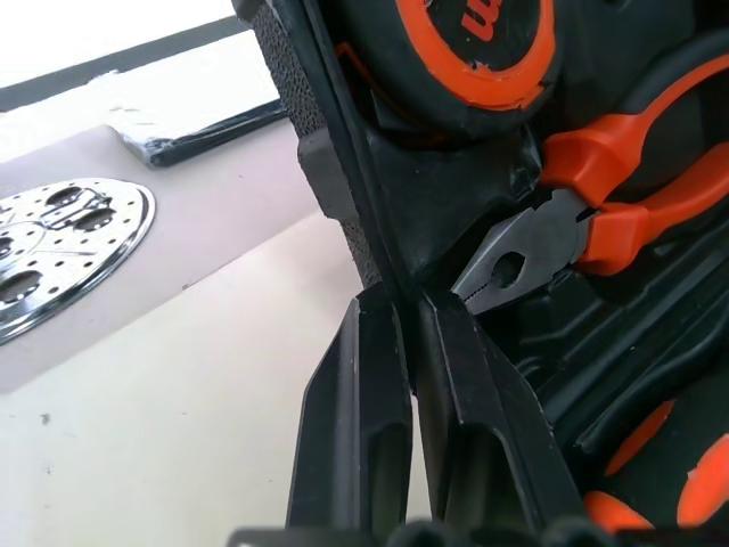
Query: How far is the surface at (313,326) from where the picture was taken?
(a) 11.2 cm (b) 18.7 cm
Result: b
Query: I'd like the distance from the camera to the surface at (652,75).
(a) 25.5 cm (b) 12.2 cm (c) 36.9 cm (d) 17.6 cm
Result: b
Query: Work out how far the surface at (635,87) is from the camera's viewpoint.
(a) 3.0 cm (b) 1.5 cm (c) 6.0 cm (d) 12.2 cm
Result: d
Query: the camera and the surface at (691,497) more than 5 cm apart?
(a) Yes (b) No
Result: a
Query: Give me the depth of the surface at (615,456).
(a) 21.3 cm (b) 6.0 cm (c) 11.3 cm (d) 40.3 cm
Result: c
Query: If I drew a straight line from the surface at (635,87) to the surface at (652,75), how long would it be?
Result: 0.6 cm
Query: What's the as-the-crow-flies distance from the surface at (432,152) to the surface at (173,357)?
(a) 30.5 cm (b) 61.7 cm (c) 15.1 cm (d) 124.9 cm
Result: c
